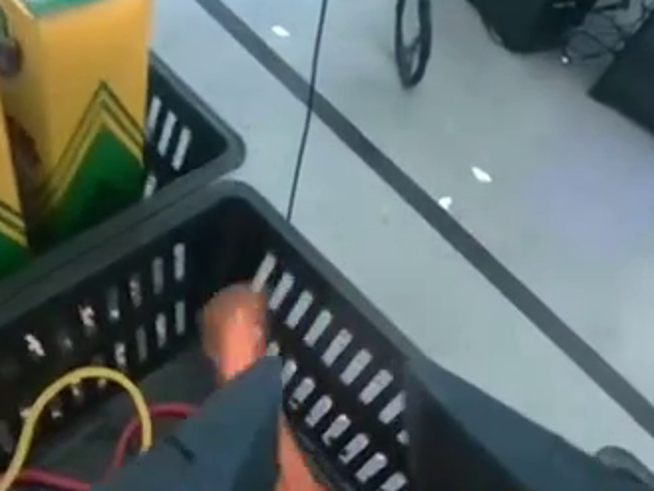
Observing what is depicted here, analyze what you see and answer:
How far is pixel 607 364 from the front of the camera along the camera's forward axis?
60.42 inches

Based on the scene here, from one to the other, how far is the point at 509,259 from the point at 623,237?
1.334 ft

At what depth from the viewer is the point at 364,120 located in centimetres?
179.2

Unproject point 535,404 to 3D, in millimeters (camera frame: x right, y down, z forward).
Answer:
(457, 350, 1421)

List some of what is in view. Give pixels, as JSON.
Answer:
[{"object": "blurred salmon band", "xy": [241, 332]}]

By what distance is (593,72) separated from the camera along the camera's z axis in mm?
2276

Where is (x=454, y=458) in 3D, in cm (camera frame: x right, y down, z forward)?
(1.6, 2.7, 8.2)

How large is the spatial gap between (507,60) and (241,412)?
7.418 ft

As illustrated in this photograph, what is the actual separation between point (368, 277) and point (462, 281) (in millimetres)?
243

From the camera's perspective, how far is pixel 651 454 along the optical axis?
56.00 inches

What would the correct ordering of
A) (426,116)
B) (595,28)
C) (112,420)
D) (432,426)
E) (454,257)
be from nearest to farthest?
(432,426)
(112,420)
(454,257)
(426,116)
(595,28)

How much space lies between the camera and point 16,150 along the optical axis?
0.504ft

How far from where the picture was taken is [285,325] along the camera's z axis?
171 millimetres

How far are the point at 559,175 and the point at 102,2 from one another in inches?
75.50

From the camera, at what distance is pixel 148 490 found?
0.196 feet

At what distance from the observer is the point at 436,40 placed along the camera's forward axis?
2117mm

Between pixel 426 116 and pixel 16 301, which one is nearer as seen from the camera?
pixel 16 301
